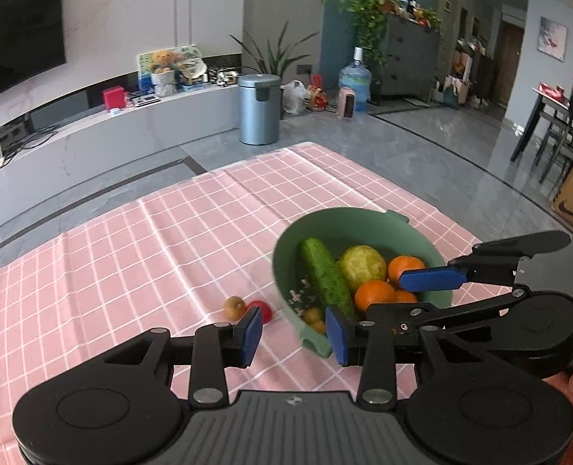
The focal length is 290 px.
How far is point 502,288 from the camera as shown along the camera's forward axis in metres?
0.362

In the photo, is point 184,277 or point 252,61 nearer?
point 184,277

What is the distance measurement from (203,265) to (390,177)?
1.266 meters

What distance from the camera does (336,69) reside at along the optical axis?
2.298m

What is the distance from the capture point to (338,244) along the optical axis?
1.212 ft

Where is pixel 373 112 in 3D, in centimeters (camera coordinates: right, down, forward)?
(75.4, -106.3, 230.2)

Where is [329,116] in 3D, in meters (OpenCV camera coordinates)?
(0.327, -0.894, 2.079)

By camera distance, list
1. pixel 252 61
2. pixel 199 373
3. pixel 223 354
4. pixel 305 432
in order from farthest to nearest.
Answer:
pixel 252 61 > pixel 223 354 > pixel 199 373 > pixel 305 432

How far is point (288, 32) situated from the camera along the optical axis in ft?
6.013

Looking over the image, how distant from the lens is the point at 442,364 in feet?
0.229

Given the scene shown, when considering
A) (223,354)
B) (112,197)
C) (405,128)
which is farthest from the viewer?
(405,128)

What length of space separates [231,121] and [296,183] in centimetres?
140.1

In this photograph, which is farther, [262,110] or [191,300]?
[262,110]

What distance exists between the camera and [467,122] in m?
2.571

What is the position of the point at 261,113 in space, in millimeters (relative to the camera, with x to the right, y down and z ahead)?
(-138, -658, 1491)

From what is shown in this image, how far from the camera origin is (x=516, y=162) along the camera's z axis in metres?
1.887

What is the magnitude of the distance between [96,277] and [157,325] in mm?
139

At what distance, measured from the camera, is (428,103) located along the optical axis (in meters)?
2.948

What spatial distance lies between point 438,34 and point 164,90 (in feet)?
9.702

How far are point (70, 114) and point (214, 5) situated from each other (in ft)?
3.693

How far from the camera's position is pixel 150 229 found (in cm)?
43.1

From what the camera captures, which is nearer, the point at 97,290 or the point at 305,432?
the point at 305,432

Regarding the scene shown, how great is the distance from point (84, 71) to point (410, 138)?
2.194 m
